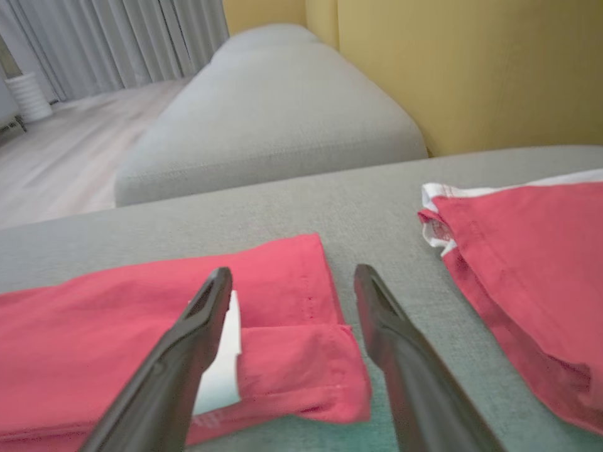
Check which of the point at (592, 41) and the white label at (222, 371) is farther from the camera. The point at (592, 41)
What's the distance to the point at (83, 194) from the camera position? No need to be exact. 127 centimetres
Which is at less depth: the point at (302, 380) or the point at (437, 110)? The point at (302, 380)
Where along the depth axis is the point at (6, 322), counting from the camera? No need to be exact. 17 centimetres
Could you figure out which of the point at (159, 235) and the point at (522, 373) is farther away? The point at (159, 235)
